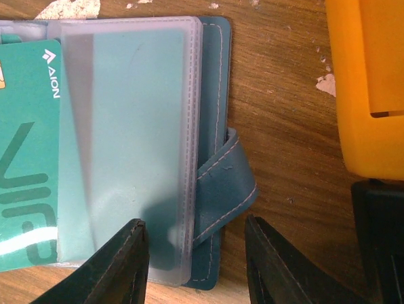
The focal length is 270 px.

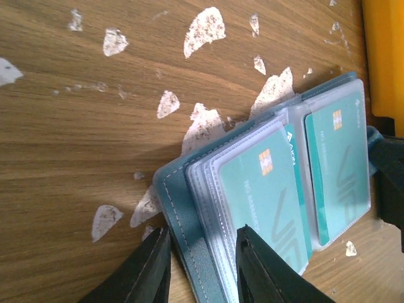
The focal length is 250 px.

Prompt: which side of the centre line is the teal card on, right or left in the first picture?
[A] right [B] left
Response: B

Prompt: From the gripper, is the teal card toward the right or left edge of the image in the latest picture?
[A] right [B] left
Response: A

